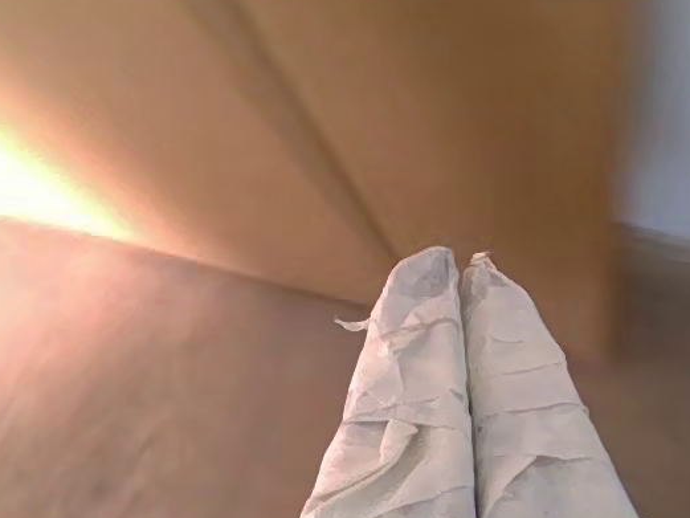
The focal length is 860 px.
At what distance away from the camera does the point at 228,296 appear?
887mm

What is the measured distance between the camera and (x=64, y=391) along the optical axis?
0.913 metres

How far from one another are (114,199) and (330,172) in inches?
11.81

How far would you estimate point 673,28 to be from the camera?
0.461 metres

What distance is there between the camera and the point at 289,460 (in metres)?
0.819

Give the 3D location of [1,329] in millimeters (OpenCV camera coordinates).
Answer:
(-381, 79, 960)

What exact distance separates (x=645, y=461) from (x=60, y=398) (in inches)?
23.39

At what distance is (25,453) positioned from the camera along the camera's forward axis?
0.908 meters

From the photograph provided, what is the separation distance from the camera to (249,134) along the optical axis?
1.688 feet

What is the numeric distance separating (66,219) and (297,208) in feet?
1.282

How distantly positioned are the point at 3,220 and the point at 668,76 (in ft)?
2.505

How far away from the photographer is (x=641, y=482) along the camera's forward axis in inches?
28.85

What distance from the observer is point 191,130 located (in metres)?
0.541

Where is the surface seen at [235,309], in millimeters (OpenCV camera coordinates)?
(-113, 52, 882)

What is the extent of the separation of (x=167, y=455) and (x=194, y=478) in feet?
0.126

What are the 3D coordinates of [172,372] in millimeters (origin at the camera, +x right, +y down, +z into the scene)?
(-177, 118, 881)

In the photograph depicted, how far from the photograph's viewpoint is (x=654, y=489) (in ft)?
2.396
